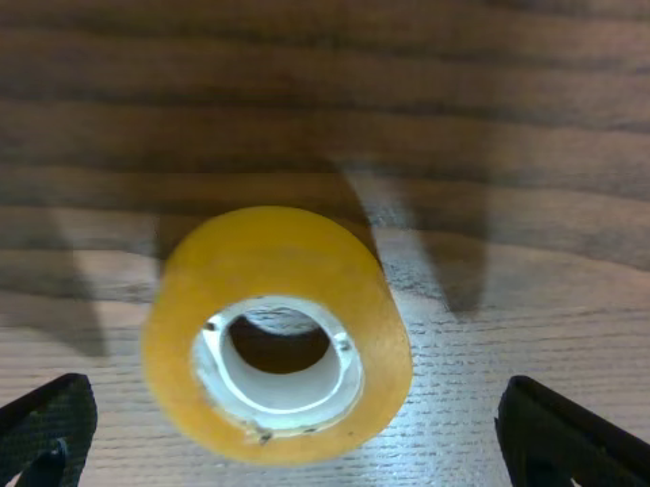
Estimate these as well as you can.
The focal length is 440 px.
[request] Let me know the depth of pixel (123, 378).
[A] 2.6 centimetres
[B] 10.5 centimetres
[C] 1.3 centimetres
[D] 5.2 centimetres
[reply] B
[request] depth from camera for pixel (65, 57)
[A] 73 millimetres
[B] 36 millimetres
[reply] A
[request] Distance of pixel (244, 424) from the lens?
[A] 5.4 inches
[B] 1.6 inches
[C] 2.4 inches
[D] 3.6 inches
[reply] D
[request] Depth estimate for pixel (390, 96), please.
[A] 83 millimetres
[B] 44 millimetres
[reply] A
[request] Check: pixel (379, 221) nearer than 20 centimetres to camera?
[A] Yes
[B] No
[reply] A
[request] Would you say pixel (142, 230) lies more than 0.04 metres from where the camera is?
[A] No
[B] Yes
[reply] B
